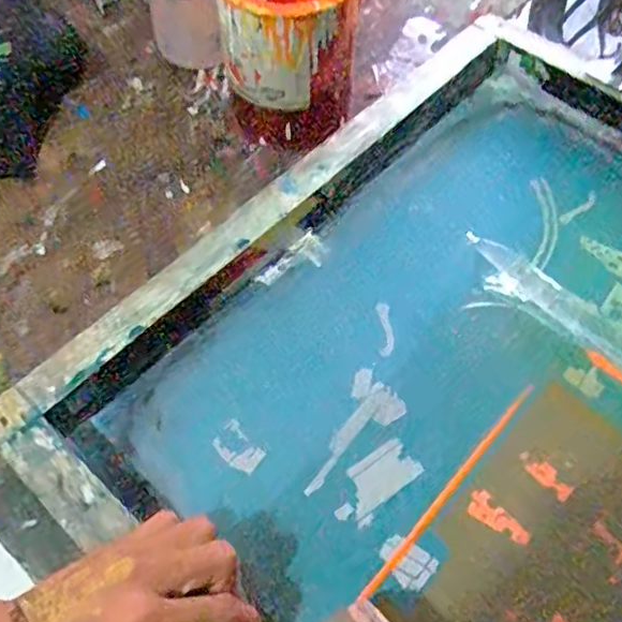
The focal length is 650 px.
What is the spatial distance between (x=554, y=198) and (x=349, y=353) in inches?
8.79

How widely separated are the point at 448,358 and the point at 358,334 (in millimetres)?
66

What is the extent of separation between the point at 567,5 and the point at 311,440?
142.2 centimetres

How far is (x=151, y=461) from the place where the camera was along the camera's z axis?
428 millimetres

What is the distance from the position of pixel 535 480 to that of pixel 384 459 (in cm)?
9.6

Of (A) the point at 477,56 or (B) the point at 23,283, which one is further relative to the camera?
(A) the point at 477,56

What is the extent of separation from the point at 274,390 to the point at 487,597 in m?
0.182

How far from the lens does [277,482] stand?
1.381 feet

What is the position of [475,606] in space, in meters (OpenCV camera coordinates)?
(0.094, 0.169, 0.382)

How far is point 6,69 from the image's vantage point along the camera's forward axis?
56.9 centimetres

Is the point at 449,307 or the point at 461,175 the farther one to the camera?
the point at 461,175

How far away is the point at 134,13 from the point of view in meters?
0.652

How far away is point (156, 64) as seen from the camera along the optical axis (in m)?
0.611

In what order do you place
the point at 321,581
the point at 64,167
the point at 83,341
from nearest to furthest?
the point at 321,581, the point at 83,341, the point at 64,167

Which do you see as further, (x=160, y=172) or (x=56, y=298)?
(x=160, y=172)

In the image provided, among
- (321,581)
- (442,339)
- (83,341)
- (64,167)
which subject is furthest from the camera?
(64,167)

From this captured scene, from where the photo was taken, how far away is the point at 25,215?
20.83 inches

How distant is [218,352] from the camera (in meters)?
0.466

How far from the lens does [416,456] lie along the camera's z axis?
0.429m

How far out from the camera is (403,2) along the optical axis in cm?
66.3

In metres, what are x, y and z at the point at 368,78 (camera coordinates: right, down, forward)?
(0.054, -0.220, 0.610)

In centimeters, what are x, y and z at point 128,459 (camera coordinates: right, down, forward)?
(-11.9, 9.6, 42.8)

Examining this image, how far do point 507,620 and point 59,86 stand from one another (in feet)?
1.815
